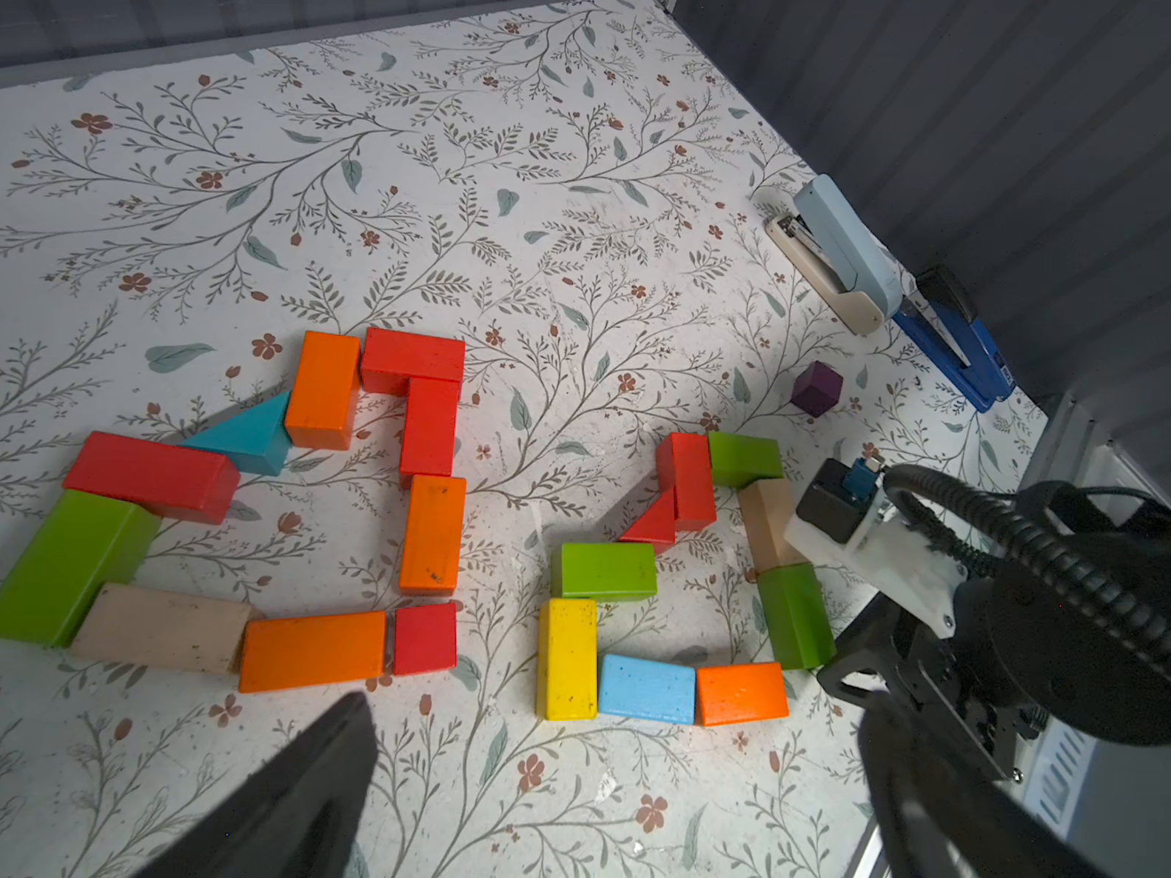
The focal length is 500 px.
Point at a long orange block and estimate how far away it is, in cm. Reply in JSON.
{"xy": [326, 380], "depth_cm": 28.9}
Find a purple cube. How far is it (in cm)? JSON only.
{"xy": [819, 383], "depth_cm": 42.3}
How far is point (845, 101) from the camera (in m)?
0.619
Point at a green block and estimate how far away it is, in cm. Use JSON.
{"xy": [602, 571], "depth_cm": 29.8}
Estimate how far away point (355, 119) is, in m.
0.408
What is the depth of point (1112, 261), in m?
0.516
